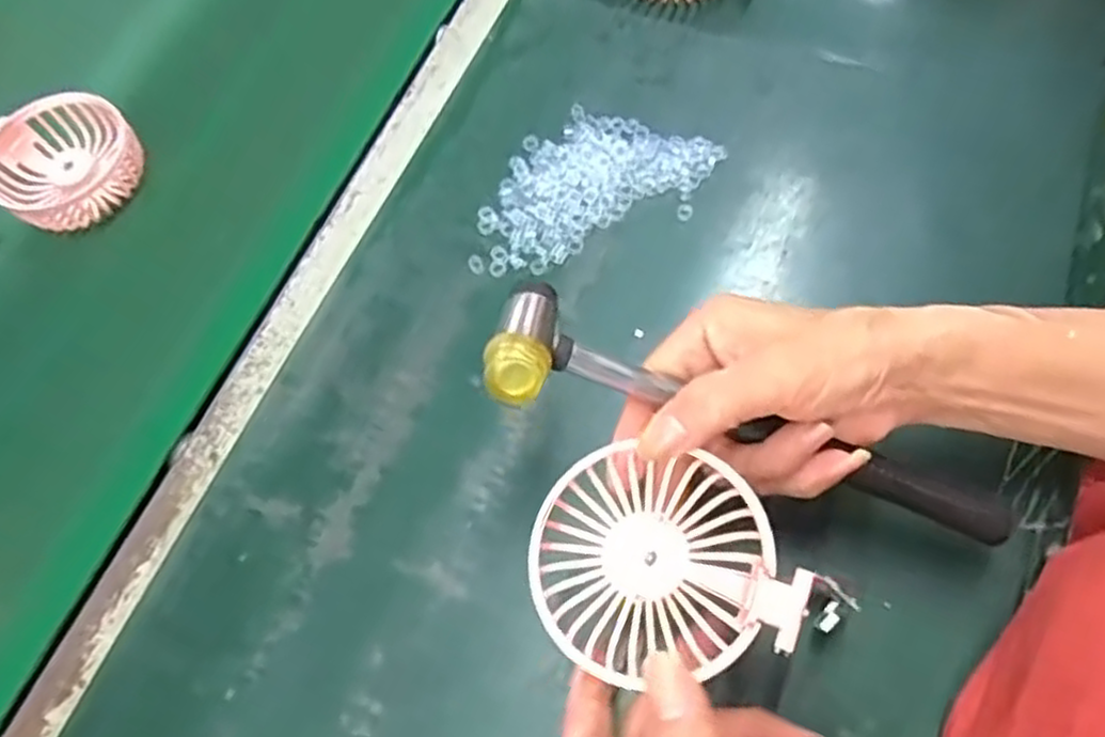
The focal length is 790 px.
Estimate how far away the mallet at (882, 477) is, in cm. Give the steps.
Endpoints: (501, 312), (1001, 545)
True size ≈ 22.4 cm
Apparent size = √((1001 − 501)² + (545 − 312)²) = 552 px
Distance from the camera = focal length × true size / apparent size = 790 × 22.4 / 552 = 32.1 cm
